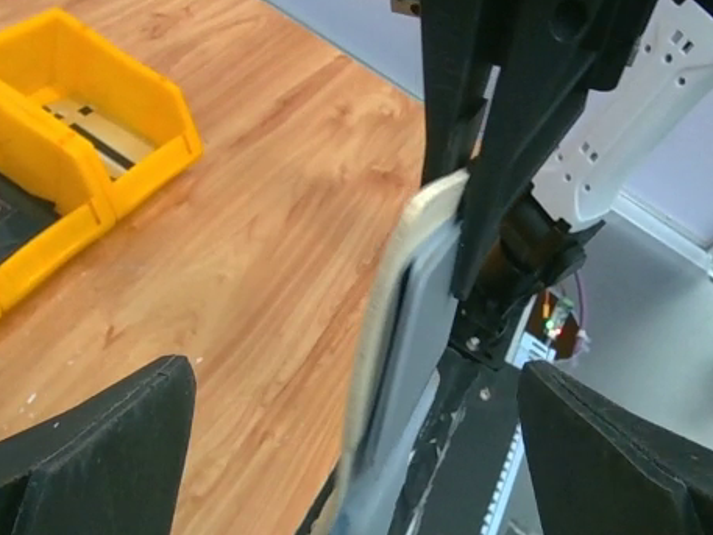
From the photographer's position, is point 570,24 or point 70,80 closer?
point 570,24

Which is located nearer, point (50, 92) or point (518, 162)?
point (518, 162)

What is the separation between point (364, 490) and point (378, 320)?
0.05 m

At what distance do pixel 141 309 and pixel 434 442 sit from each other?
0.883ft

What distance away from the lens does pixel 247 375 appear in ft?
1.80

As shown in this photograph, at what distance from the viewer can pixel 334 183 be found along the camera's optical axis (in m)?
0.72

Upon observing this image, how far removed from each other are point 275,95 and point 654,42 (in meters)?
0.43

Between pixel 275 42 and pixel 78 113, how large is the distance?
0.28 metres

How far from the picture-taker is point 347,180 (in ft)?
2.40

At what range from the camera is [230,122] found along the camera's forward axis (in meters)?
0.72

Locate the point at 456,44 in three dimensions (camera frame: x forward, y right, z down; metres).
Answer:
(0.164, 0.024, -0.054)

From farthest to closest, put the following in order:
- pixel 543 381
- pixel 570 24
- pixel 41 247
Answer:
pixel 41 247, pixel 570 24, pixel 543 381

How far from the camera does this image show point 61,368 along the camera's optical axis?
496mm

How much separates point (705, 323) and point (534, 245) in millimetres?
349

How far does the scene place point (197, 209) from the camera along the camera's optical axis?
63.3cm

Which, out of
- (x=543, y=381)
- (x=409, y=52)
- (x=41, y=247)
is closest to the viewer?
(x=543, y=381)

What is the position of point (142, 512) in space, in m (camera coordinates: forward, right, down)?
(0.116, -0.037, 0.043)

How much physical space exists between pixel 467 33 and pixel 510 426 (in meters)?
0.50

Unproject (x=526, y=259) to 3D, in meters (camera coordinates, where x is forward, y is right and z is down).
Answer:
(0.614, 0.154, -0.007)

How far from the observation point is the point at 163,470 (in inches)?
5.06

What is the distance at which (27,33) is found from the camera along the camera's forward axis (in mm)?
588

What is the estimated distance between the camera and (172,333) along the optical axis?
0.55 m
